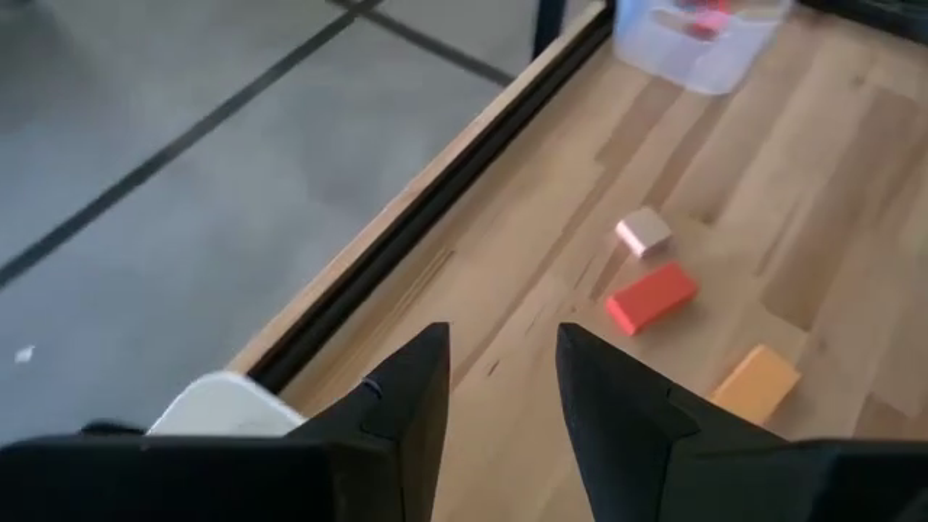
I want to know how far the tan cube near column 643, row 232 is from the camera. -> Depth: 36.3 centimetres.
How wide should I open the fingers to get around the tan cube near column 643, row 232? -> Around 3.4 centimetres across.
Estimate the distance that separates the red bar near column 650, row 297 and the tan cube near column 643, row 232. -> Roughly 5.6 centimetres in a straight line.
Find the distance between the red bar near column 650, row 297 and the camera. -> About 33.5 centimetres from the camera.
